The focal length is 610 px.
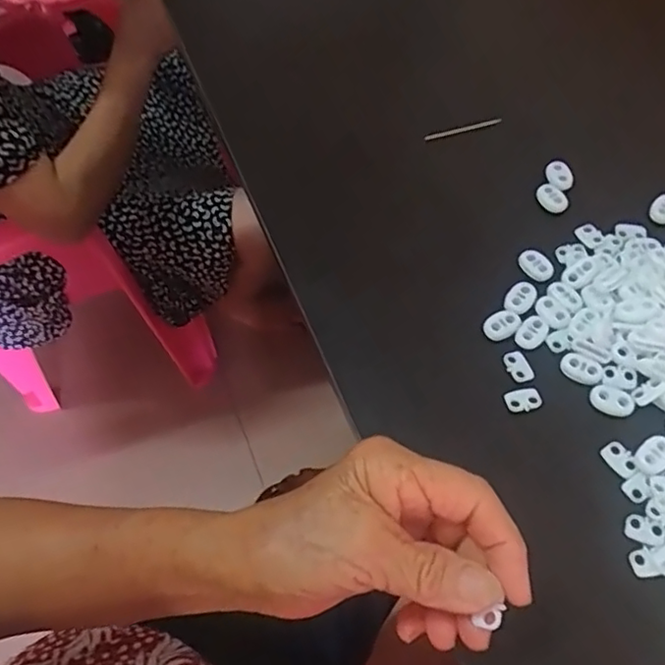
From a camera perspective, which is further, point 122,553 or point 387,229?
point 387,229

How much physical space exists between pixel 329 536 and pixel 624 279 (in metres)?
0.24

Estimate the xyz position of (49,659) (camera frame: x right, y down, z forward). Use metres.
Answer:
(-0.177, 0.205, 0.372)

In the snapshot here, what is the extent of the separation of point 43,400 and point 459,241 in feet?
2.80

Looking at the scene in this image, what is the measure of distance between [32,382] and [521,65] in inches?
40.43

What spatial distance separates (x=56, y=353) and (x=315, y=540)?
43.53 inches

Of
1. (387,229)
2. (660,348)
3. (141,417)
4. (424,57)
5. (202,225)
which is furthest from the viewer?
(141,417)

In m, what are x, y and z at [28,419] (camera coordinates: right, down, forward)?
(-0.978, 0.283, 1.948)

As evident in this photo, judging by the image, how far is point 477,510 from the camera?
238 millimetres

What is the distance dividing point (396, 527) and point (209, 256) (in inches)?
27.63

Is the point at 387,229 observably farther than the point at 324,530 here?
Yes

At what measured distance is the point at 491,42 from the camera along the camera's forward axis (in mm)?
716

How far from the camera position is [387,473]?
9.41 inches

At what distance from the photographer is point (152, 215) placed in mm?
871

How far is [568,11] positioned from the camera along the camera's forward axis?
0.71 meters

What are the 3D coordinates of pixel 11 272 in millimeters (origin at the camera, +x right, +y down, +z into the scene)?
(-468, -86, 890)

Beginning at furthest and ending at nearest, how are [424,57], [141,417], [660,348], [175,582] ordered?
[141,417] > [424,57] > [660,348] > [175,582]

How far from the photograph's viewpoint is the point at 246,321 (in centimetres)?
121.5

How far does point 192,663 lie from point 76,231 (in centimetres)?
56.4

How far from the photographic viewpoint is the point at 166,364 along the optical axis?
1.24 metres

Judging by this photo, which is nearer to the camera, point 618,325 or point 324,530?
point 324,530

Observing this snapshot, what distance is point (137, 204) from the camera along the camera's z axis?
87.8cm

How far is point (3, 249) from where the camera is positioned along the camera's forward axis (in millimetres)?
774
